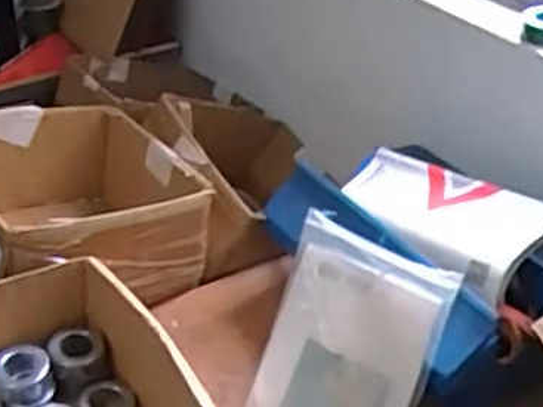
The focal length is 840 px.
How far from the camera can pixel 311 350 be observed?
99.9 centimetres

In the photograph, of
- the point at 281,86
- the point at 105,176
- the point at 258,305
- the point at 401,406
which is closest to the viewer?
the point at 401,406

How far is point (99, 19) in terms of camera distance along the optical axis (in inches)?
68.55

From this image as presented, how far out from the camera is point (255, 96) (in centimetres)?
175.8

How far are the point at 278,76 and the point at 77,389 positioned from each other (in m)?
0.88

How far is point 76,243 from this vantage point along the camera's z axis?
1.03 meters

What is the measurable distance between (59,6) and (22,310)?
945mm

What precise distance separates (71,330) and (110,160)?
0.38m

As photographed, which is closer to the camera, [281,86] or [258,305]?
[258,305]

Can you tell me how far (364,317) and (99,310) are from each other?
31.4 centimetres

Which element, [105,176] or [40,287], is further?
[105,176]

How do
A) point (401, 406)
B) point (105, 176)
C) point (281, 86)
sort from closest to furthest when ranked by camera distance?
point (401, 406)
point (105, 176)
point (281, 86)

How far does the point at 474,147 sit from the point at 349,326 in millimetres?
619

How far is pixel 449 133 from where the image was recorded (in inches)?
60.55

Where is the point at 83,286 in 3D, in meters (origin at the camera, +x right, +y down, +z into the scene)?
(-0.230, 0.102, 1.012)

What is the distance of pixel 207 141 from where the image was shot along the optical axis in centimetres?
158.6

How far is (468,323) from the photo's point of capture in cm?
94.9

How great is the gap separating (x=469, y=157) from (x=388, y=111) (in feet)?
0.58

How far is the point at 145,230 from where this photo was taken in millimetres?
1097

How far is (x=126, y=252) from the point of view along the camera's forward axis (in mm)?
1082

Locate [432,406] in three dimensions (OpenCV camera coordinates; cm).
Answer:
(20.3, 25.9, 112.0)

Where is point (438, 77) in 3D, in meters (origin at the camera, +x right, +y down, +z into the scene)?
(0.278, -0.213, 1.480)

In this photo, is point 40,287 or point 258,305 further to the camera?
point 258,305
